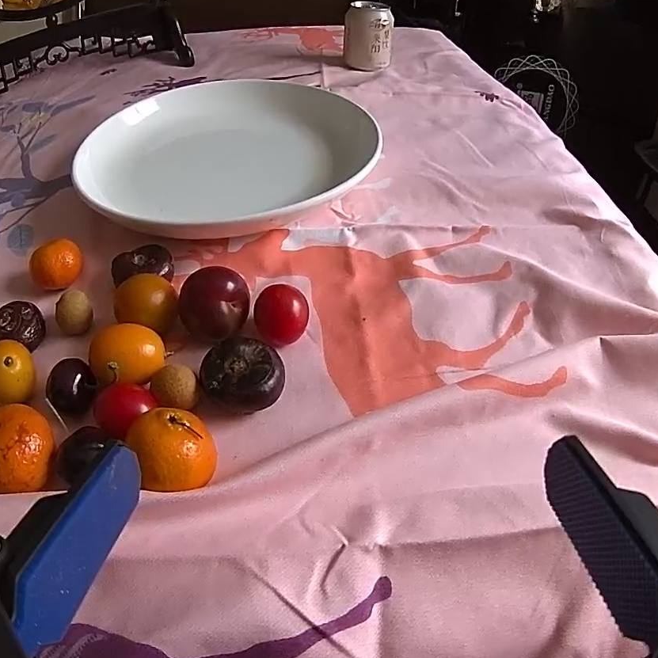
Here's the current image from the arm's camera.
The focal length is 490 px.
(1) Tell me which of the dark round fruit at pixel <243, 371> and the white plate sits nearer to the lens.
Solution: Should be the dark round fruit.
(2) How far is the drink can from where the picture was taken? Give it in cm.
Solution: Estimated at 55.7 centimeters.
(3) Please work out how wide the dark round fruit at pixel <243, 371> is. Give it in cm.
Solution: I'd estimate 4.1 centimeters.
